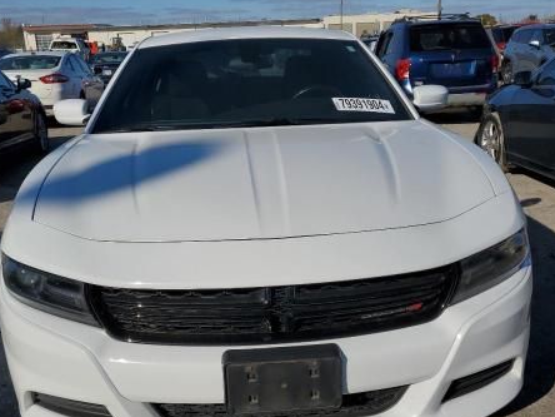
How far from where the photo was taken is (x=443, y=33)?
10204 millimetres

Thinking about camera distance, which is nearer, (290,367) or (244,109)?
(290,367)

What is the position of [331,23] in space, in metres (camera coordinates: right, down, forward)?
(6.17, -20.90, 73.07)

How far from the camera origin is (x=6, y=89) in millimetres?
7773

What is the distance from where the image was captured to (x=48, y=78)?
11764 millimetres

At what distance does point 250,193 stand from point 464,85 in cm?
868

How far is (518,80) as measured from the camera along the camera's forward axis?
6.21 m

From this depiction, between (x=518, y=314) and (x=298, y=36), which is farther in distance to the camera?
(x=298, y=36)

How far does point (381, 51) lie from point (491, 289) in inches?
397

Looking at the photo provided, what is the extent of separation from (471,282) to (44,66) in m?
11.9

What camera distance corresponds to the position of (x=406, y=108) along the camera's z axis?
3268 millimetres

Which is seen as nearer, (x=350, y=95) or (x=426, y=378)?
(x=426, y=378)

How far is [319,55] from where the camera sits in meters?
3.60

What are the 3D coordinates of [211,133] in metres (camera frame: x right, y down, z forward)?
(-0.30, -0.34, 2.94)

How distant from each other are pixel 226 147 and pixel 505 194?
113cm

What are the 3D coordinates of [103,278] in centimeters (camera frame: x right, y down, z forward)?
(-51, 21, 185)

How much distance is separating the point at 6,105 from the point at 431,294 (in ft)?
22.0

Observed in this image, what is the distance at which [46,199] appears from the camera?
227 centimetres

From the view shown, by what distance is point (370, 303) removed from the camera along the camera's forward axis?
74.4 inches

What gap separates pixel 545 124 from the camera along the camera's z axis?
5.61 m

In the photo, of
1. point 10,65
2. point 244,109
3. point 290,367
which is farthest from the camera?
point 10,65

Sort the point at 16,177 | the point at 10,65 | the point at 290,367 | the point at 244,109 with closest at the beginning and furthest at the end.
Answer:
the point at 290,367 < the point at 244,109 < the point at 16,177 < the point at 10,65

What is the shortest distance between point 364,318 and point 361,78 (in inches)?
74.9
